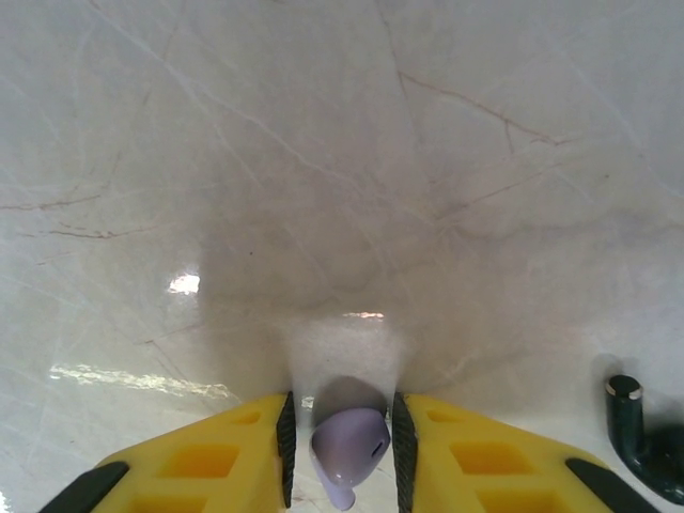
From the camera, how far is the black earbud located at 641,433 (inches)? 3.4 in
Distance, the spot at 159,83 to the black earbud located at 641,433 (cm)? 11.2 cm
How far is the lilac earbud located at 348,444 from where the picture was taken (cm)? 8.7 cm
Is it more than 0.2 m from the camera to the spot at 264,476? nope
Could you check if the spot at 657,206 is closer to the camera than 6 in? yep
